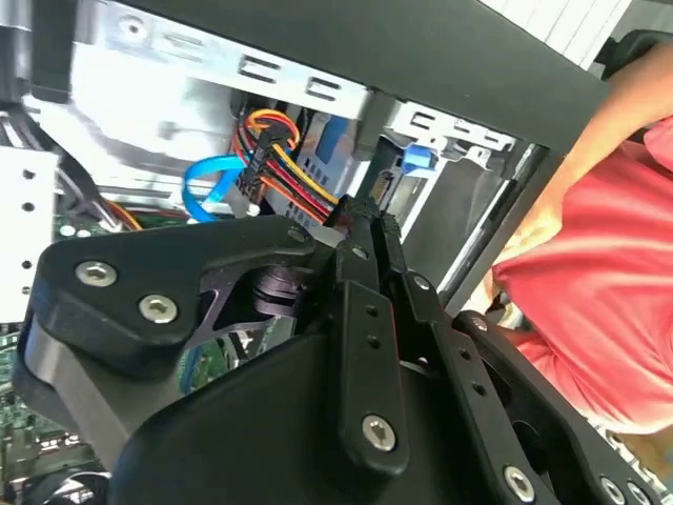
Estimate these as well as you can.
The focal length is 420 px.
<question>If you stretched a string from pixel (294, 278) straight to pixel (18, 142), how long would it be?</question>
<answer>The straight-line distance between pixel (294, 278) and pixel (18, 142) is 9.9cm.</answer>
<question>If you stretched a string from pixel (271, 20) straight to pixel (416, 74), how long would it be?</question>
<answer>The straight-line distance between pixel (271, 20) and pixel (416, 74) is 5.4cm.</answer>
<question>If you stretched a string from pixel (278, 383) straight to pixel (609, 116), how long would it be?</question>
<answer>The straight-line distance between pixel (278, 383) and pixel (609, 116) is 61.1cm.</answer>
<question>Where along the depth axis is pixel (510, 226), counting from the camera?</question>
<answer>From where the picture was taken, pixel (510, 226) is about 23.0cm away.</answer>
<question>So which is further, pixel (294, 278) or pixel (416, 74)?</question>
<answer>Of pixel (294, 278) and pixel (416, 74), the one farther from the camera is pixel (416, 74).</answer>
<question>Given pixel (18, 142) and pixel (609, 116), return the one farther from the camera.</question>
<answer>Of pixel (18, 142) and pixel (609, 116), the one sitting further away is pixel (609, 116).</answer>
<question>Is pixel (271, 20) set back farther from the camera than pixel (278, 383)? Yes or no?</question>
<answer>yes</answer>
